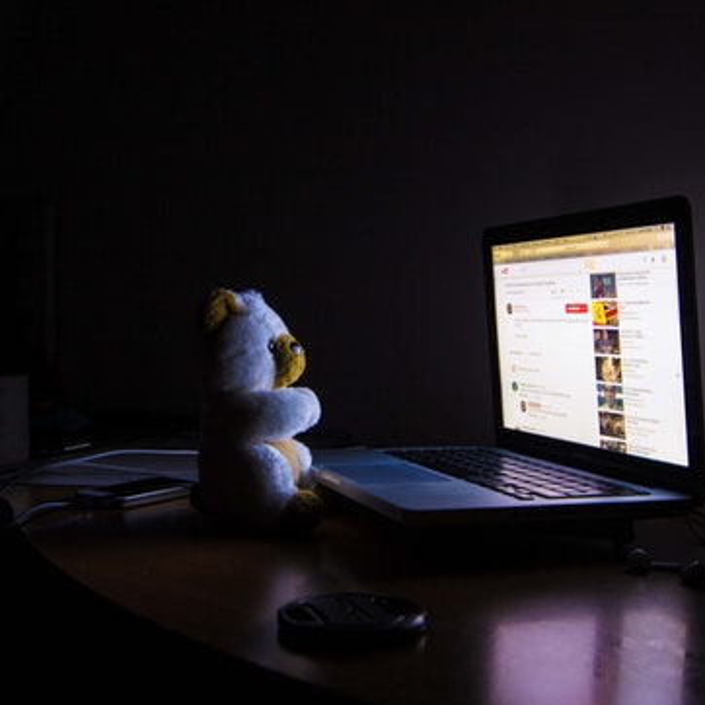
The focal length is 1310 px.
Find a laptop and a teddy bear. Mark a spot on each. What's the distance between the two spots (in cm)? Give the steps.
Laptop: at (567, 384), depth: about 114.8 cm
Teddy bear: at (254, 417), depth: about 105.9 cm
Difference in the image plane: about 28.0 cm
Depth difference = 114.8 - 105.9 = 8.9 cm
Total distance = sqrt(difference in the image plane^2 + depth difference^2) = sqrt(28.0^2 + 8.9^2) = 29.4 cm
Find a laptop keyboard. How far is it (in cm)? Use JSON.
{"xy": [513, 474], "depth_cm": 109.5}
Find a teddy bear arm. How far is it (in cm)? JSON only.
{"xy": [265, 415], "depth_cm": 105.7}
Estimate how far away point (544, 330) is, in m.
1.195
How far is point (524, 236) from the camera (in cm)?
121.2
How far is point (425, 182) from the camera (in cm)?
147.5
